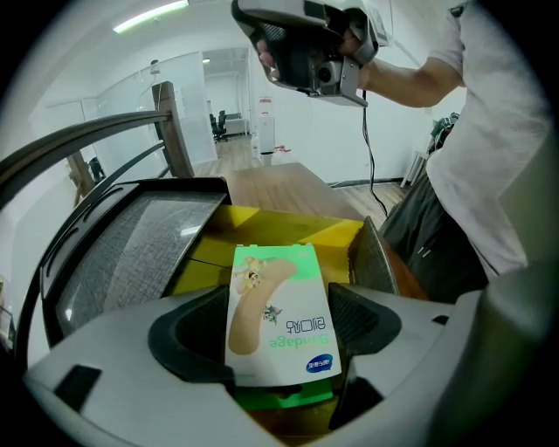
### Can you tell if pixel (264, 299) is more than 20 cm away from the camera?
No.

